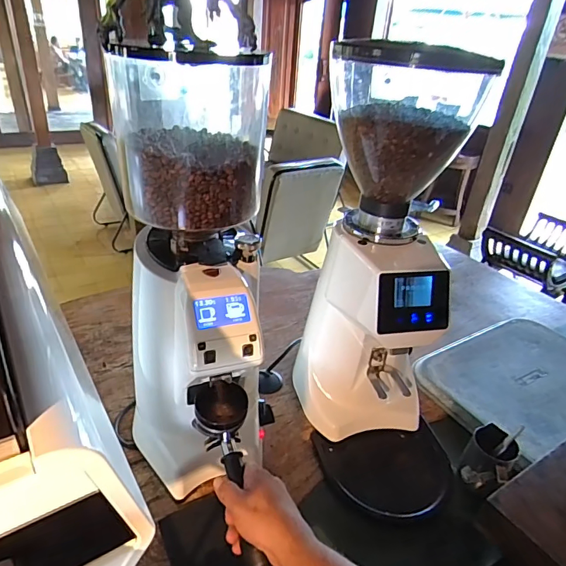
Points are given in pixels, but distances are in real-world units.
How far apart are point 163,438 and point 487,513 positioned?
0.45m

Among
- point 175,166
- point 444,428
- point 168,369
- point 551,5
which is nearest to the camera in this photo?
point 175,166

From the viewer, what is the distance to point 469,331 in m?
1.04

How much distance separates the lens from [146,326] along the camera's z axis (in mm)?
589

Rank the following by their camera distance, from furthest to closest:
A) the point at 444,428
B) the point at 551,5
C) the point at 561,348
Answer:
1. the point at 551,5
2. the point at 561,348
3. the point at 444,428

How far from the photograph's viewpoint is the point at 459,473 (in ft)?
2.28

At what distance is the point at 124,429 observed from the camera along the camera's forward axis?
0.73 meters

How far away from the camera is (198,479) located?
623 millimetres

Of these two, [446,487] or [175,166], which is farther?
[446,487]

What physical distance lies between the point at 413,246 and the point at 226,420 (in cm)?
37.2

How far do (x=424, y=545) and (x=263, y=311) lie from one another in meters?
0.58

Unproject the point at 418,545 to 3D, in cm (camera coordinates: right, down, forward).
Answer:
(18.9, 36.5, 61.0)

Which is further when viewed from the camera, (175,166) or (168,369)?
(168,369)

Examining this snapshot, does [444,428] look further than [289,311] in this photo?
No

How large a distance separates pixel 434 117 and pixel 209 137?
0.872 ft

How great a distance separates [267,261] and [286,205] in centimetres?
39.6

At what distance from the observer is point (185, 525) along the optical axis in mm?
574

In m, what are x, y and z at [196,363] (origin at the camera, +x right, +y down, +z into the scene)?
(-0.094, 0.089, 0.480)

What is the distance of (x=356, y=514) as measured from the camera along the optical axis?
65.5 cm

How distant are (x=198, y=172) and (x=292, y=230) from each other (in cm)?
201.5

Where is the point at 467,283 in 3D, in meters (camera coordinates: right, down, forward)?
(0.523, 0.002, 1.241)

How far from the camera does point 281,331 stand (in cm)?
100.3

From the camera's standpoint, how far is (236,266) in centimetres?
56.3
